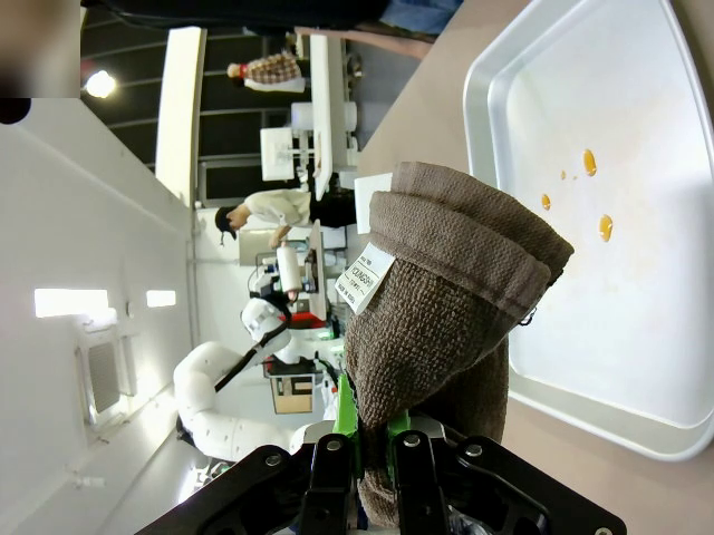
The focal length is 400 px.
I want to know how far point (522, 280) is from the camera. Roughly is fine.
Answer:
4 in.
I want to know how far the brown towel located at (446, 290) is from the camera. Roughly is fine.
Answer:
4 in.
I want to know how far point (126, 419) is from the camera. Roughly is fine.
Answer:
115 in.
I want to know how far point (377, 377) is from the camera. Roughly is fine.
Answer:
4 in.
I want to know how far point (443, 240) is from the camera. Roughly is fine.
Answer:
4 in.
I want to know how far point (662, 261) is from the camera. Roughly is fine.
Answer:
8 in.
